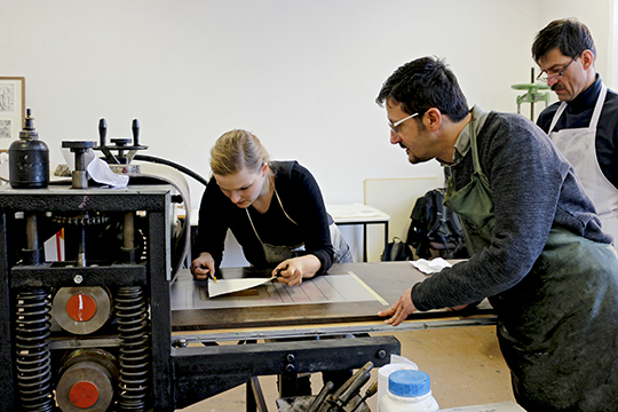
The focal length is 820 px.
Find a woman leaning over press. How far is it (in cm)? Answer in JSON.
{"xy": [264, 213], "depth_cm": 311.6}
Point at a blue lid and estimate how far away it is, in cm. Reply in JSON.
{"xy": [409, 383], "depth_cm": 199.4}
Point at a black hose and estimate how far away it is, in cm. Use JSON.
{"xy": [173, 165], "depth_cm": 355.4}
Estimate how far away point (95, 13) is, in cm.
518.3
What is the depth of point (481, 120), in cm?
242.5
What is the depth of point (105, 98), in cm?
526.2
